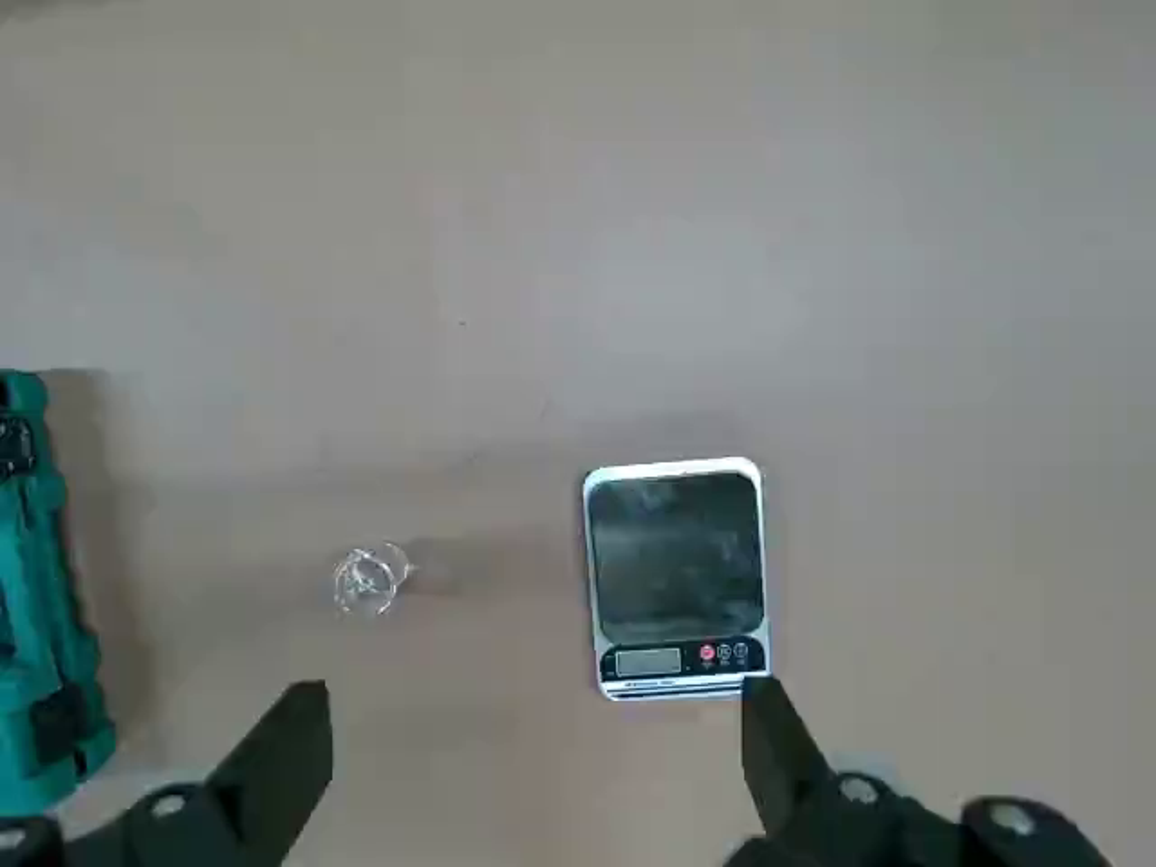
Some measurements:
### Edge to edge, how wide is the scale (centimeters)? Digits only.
14.5

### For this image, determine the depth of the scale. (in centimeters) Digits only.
57.9

